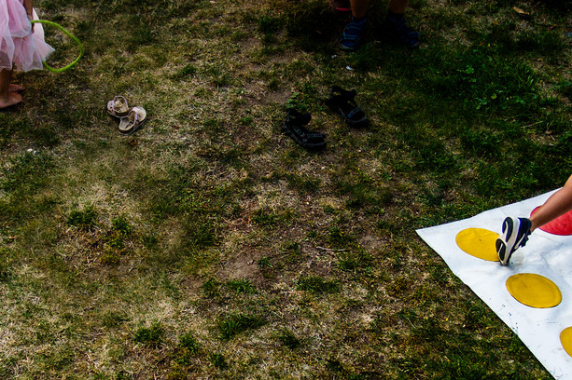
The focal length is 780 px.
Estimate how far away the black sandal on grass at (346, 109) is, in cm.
493.8
